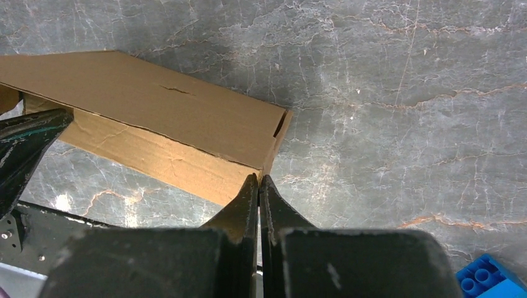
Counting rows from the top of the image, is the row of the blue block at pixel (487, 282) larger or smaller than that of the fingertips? Larger
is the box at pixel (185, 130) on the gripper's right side No
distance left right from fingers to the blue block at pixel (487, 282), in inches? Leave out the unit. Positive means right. 8.2
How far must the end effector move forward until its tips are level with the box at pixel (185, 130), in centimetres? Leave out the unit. 2.8
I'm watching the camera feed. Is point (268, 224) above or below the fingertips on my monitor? Below
